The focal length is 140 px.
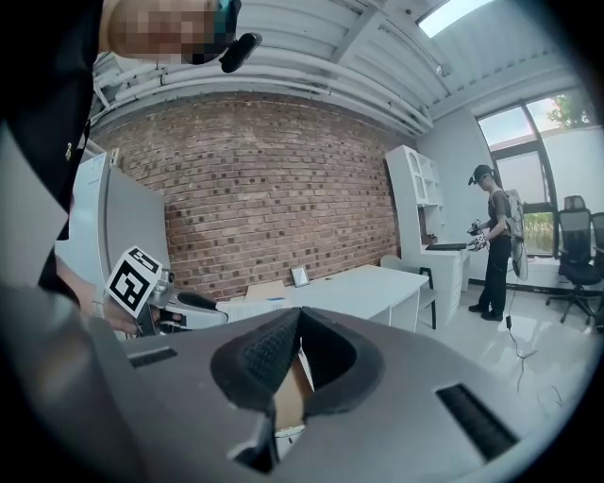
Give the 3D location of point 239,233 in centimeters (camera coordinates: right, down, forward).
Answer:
(-43.5, -3.8, 92.8)

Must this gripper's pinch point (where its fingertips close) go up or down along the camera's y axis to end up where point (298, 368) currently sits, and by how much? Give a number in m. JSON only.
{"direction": "down", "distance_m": 0.534}

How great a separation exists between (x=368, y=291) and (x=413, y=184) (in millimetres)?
1172

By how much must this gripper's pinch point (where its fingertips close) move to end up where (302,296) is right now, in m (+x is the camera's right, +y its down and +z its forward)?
(0.005, 0.299, 0.727)

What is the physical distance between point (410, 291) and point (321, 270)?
2.153 ft

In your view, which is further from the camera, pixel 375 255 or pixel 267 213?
pixel 375 255

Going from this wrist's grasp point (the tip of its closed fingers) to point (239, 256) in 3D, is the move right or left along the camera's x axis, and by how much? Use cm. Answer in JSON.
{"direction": "left", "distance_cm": 42.9}

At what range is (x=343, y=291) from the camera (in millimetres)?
815

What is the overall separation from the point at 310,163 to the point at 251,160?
472 mm

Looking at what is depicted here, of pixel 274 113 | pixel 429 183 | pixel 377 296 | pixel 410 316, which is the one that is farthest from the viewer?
pixel 429 183

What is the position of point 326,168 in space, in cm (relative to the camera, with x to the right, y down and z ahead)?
(20.2, -61.7, 116.1)

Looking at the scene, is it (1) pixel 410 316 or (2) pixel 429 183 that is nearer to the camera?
(1) pixel 410 316

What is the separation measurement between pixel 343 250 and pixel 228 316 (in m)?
1.10

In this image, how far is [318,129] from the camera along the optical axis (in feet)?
3.76

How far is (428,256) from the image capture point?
110.3 cm

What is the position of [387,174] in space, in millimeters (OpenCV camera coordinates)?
(995, -766, 1452)

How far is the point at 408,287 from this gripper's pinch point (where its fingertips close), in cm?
87.9

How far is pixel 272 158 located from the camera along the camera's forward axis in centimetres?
100.2

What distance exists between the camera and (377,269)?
1.09 m

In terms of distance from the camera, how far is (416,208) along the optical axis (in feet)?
3.85

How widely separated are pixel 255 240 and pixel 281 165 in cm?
60.5

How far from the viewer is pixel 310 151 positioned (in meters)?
1.11

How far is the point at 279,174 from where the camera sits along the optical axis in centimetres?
102.3

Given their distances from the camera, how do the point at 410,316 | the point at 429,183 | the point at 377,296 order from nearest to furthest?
the point at 377,296
the point at 410,316
the point at 429,183

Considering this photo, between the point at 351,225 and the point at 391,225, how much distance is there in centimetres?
58.5

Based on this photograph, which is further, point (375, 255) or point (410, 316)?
point (375, 255)

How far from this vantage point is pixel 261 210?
0.98 metres
